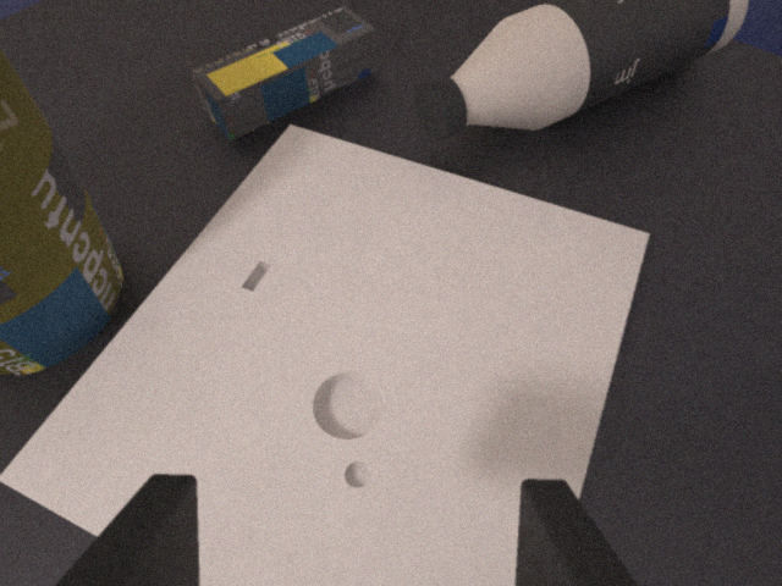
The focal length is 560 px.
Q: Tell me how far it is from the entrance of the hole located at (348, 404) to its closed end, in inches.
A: 0.3
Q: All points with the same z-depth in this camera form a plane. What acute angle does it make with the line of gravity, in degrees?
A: 56
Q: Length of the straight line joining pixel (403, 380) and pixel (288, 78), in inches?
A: 7.6
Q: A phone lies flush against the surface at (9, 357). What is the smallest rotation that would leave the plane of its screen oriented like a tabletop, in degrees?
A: 82
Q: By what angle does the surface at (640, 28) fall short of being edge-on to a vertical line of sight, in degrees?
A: 42
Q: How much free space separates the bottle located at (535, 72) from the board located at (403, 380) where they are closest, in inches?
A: 0.5
